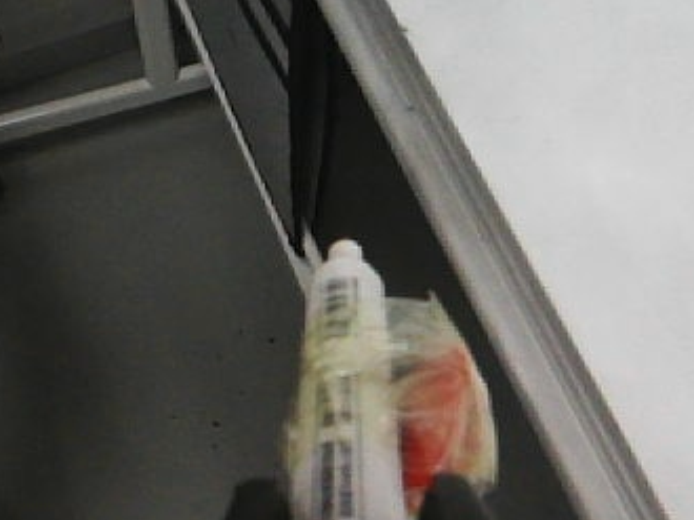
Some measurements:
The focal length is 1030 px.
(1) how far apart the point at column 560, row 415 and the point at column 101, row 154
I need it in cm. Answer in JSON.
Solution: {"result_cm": 115.3}
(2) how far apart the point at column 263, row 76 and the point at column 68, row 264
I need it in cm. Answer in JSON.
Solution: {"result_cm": 70.0}
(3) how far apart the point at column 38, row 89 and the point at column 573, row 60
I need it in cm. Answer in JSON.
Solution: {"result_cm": 113.7}
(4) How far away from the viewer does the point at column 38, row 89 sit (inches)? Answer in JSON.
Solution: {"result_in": 51.4}
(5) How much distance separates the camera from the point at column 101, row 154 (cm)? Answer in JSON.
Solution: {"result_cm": 133.7}
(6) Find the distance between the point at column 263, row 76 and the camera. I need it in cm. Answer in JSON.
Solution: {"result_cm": 63.7}
